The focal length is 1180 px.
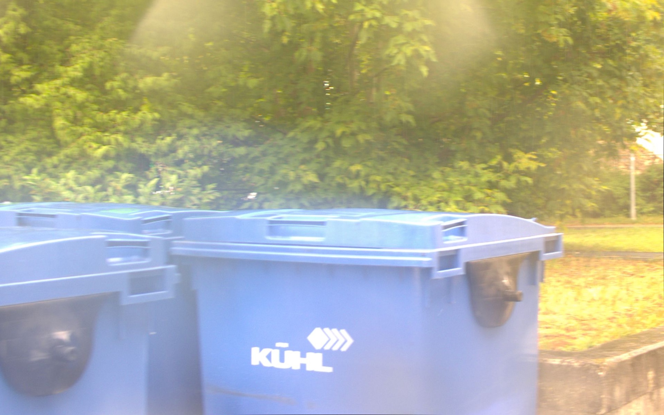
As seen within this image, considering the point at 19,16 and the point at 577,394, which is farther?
the point at 19,16

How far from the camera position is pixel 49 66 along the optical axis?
32.9 ft

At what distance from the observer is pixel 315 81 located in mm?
9113

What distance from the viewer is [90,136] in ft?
27.1

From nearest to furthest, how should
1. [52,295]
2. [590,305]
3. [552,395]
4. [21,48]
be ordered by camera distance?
[52,295] → [552,395] → [590,305] → [21,48]

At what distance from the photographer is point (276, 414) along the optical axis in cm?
439

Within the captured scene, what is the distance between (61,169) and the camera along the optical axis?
27.0 ft

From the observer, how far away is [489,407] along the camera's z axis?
4.27 metres

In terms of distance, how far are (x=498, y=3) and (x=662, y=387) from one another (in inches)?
207

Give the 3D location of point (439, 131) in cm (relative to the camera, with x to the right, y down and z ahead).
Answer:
(92, -59, 986)

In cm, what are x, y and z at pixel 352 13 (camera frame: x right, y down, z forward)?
(15, -124, 782)

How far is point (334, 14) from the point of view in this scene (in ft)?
26.4

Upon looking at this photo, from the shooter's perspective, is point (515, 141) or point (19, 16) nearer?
point (19, 16)

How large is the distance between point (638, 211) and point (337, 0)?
28.0m

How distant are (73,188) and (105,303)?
451 centimetres

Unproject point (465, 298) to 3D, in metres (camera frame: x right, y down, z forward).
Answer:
(0.47, 0.33, 4.14)

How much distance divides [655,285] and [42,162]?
4.46 meters

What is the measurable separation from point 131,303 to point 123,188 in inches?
174

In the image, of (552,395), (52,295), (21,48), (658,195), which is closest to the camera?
(52,295)

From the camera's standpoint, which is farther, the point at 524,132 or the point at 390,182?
the point at 524,132

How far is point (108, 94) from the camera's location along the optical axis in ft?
28.2

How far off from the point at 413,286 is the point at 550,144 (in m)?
6.30

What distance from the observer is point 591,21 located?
31.1 feet
